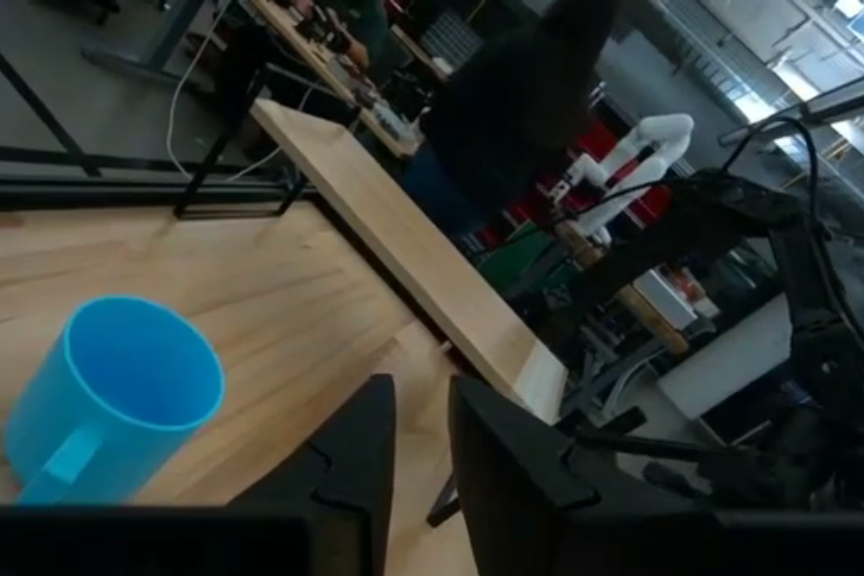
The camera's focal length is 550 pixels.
Q1. If an object at the centre and the blue mug were listed from left to right, would the blue mug be listed before or after the centre object?
A1. before

Q2. Suppose the handle gets flicked horizontally so it crosses the whole picture before leaving. Does it go left or right?
A2. right

Q3. Splitting the image down the middle and listing items per half, on which half's list, left or right, does the handle appear?
A3. left

Q4. Would cropping away the left half of the photo leave the blue mug in it?
A4. no

